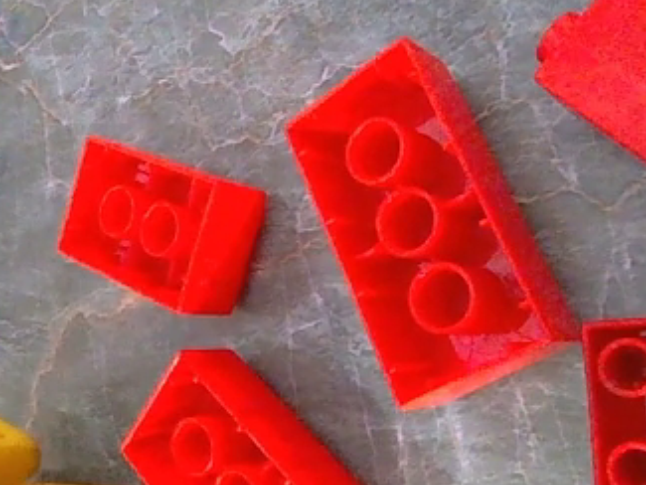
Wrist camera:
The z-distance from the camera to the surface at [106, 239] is 7.8 inches.
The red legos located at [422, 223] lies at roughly 6.0 inches from the camera.
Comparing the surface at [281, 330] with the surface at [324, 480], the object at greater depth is the surface at [281, 330].
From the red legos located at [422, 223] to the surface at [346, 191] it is 0.7 inches.
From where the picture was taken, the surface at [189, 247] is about 7.1 inches away.
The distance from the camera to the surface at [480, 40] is 6.6 inches.
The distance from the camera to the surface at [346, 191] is 6.4 inches.
